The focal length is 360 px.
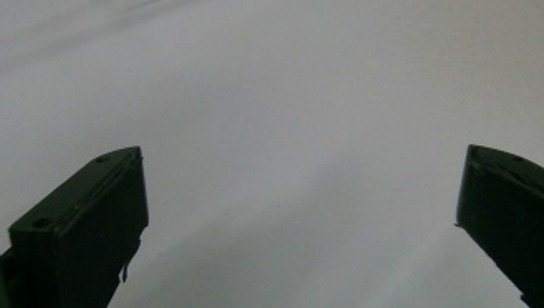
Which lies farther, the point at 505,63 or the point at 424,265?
the point at 505,63

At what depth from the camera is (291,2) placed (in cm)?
22.0

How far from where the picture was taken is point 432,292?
13.1cm

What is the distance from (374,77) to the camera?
189 millimetres

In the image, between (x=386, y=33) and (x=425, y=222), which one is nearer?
(x=425, y=222)

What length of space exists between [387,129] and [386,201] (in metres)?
0.038

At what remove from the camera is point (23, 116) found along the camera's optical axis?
0.155 metres

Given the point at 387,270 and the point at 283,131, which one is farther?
the point at 283,131

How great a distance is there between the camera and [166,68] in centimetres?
17.9

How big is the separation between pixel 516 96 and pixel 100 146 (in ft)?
0.683

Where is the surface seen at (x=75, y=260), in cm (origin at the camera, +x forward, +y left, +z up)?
(6.3, 3.5, -1.9)

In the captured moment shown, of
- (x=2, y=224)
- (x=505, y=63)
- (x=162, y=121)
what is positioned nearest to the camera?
(x=2, y=224)

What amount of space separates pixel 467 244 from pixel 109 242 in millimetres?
130

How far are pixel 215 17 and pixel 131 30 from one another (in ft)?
0.156

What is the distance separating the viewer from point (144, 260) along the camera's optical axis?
12.7 cm

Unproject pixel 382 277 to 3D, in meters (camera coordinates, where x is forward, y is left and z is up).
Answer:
(0.132, -0.040, -0.044)

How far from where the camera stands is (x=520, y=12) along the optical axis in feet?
0.775

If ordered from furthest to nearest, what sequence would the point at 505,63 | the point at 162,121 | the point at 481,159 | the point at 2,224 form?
the point at 505,63
the point at 162,121
the point at 2,224
the point at 481,159

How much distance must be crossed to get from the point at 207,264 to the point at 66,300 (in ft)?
0.230

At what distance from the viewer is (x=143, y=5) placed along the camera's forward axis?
20.5 cm

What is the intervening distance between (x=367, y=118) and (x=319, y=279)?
81 millimetres

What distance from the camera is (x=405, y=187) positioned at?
0.153 metres

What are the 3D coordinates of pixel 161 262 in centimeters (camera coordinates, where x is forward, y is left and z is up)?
(12.7, 3.9, -3.8)
